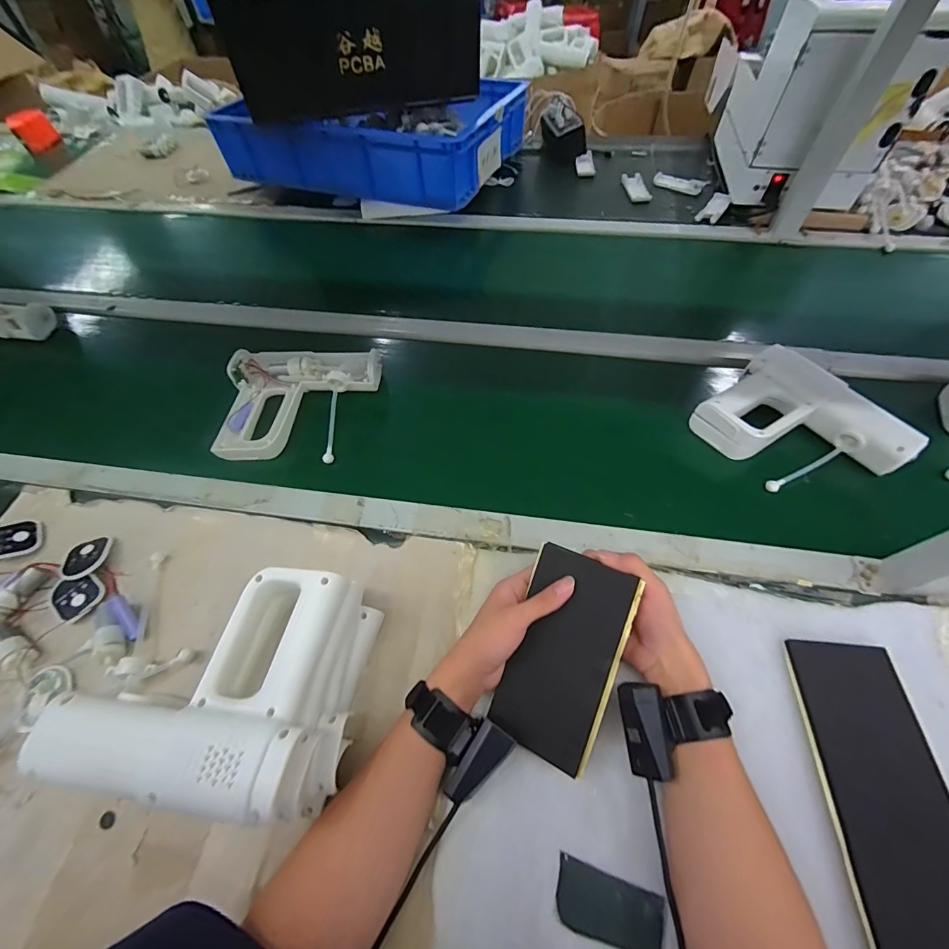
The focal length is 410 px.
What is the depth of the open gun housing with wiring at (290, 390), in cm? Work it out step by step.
Opposite edges: (226, 369), (382, 369)
Real size ≈ 22.6 cm
Size in pixels = 382 - 226 = 156 px
Depth = focal length × real size / size in pixels = 410 × 22.6 / 156 = 59.4 cm
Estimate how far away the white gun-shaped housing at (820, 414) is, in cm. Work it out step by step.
Opposite edges: (750, 361), (906, 464)
Real size ≈ 24.2 cm
Size in pixels = √((906 - 750)² + (464 - 361)²) = 187 px
Depth = focal length × real size / size in pixels = 410 × 24.2 / 187 = 53.1 cm
